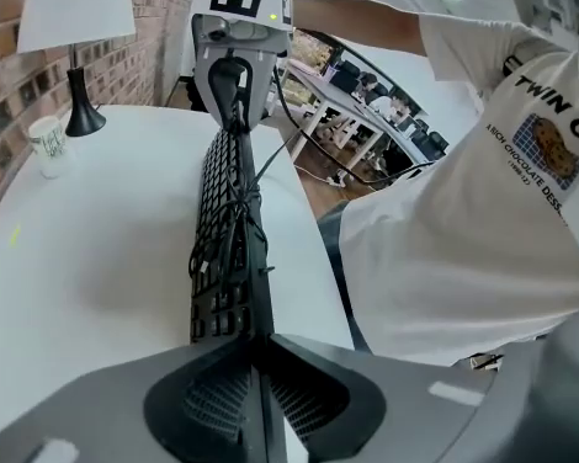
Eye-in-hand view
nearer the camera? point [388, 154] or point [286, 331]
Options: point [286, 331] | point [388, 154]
point [286, 331]

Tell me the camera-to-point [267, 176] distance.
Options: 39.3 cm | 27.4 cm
39.3 cm

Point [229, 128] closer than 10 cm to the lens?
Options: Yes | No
No

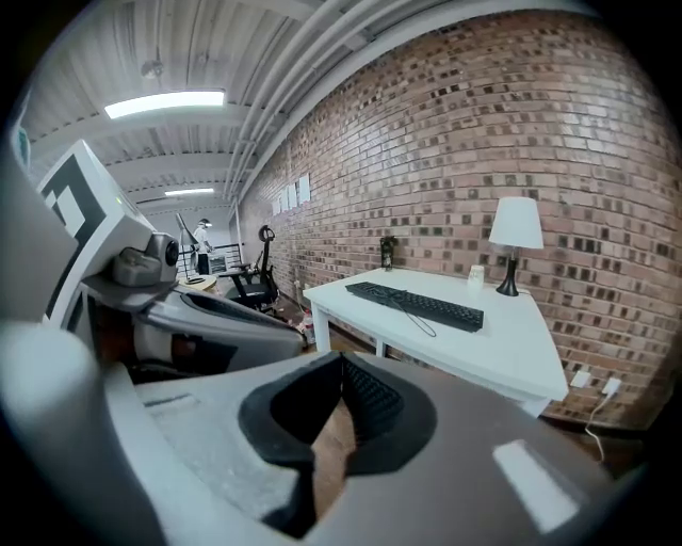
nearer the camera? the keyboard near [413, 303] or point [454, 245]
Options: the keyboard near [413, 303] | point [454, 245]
the keyboard near [413, 303]

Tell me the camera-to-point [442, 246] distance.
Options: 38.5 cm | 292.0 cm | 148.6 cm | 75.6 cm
75.6 cm

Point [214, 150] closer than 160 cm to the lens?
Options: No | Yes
No

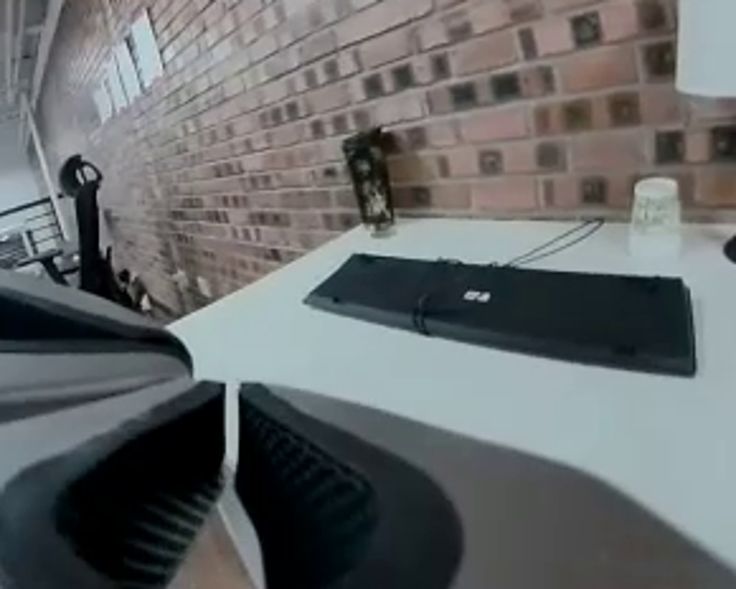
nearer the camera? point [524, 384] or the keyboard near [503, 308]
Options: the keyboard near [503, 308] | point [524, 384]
point [524, 384]

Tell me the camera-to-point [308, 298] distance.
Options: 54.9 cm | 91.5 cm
54.9 cm

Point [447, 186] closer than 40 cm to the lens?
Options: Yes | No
No

